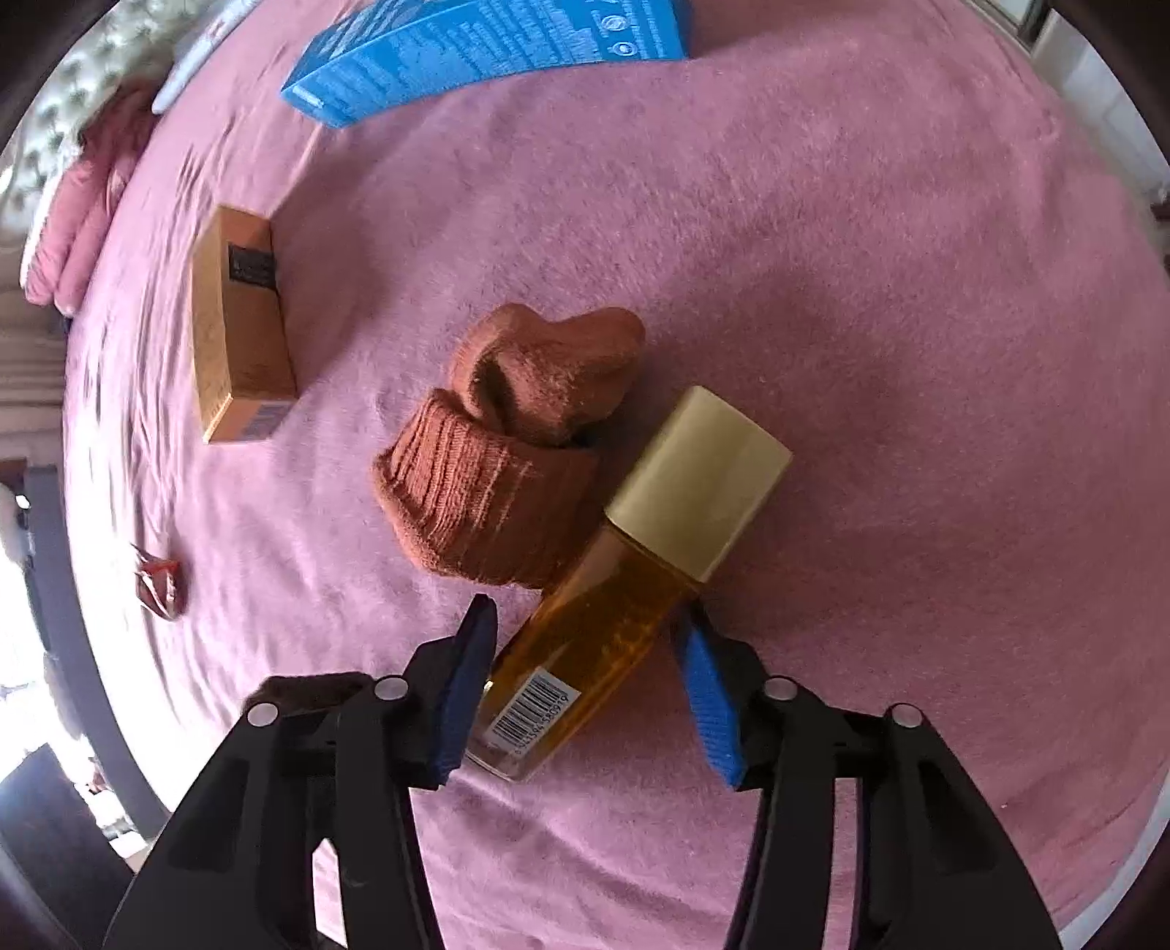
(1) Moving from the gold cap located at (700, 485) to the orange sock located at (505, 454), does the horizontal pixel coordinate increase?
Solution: No.
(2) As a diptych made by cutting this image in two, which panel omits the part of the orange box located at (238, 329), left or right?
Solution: Right.
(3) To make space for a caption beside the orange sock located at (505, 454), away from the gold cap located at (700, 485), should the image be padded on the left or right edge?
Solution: Left.
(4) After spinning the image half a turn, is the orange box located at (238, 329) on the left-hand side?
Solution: No.
